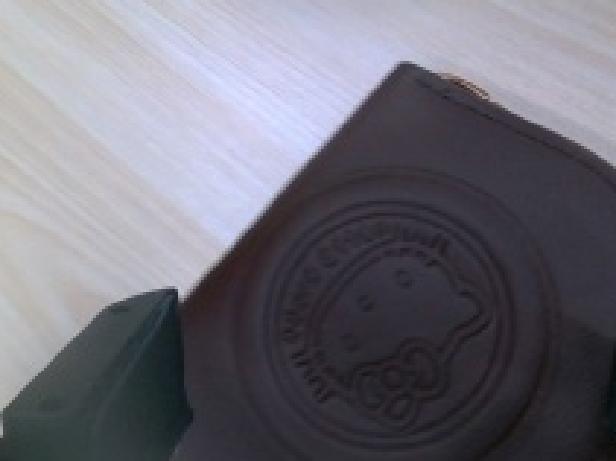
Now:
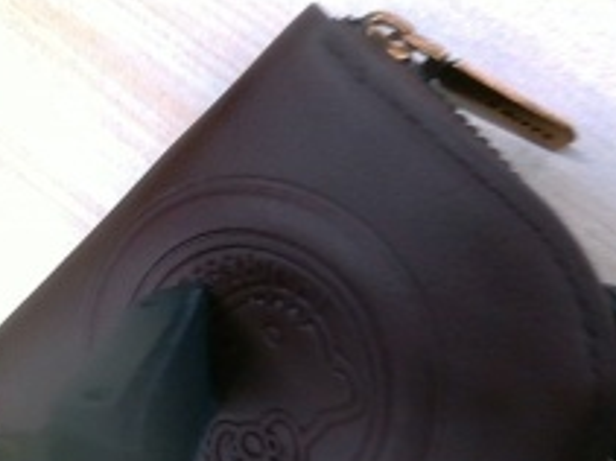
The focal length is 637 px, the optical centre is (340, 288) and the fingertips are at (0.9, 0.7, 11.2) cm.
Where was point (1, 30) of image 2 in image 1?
[148, 101]
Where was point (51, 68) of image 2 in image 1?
[185, 130]
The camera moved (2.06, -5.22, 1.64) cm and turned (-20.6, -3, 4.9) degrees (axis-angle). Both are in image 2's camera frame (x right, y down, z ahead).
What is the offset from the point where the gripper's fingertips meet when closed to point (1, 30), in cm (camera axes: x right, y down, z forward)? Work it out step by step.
In image 1: (148, 101)
Lens distortion: small
With the camera's turn undone = (148, 101) rotated by (20.6, 3, -4.9) degrees = (122, -164)
Shift in y = -164 - 30 = -194 px
Pixels from centre = -164 - 288 = -452 px
Depth = (focal length * move down - pixels from centre * move ahead) / shift = (637 * (-5.22) - (-452) * 1.64) / (-194) = (-3325.14 - (-741.28)) / (-194) = -2583.86 / (-194) = 13.3 cm
Right of the camera = (x - centre x) * depth / focal length = (1 - 340) * 13.3 / 637 = -7.1 cm
Down from the camera = (y - centre y) * depth / focal length = (30 - 288) * 13.3 / 637 = -5.4 cm
From the fingertips = (right, down, depth) - fingertips = (-7.1, -5.4, 13.3) - (0.9, 0.7, 11.2) = (-8.0, -6.1, 2.1) cm
Between the fingers? no
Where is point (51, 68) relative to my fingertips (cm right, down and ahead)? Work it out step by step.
In image 1: (185, 130)
Lens distortion: small
With the camera's turn undone = (185, 130) rotated by (20.6, 3, -4.9) degrees = (171, -130)
Shift in y = -130 - 68 = -198 px
Pixels from centre = -130 - 288 = -418 px
Depth = (focal length * move down - pixels from centre * move ahead) / shift = (637 * (-5.22) - (-418) * 1.64) / (-198) = (-3325.14 - (-685.52)) / (-198) = -2639.62 / (-198) = 13.3 cm
Right of the camera = (x - centre x) * depth / focal length = (51 - 340) * 13.3 / 637 = -6.0 cm
Down from the camera = (y - centre y) * depth / focal length = (68 - 288) * 13.3 / 637 = -4.6 cm
From the fingertips = (right, down, depth) - fingertips = (-6.0, -4.6, 13.3) - (0.9, 0.7, 11.2) = (-6.9, -5.3, 2.1) cm
Between the fingers? no
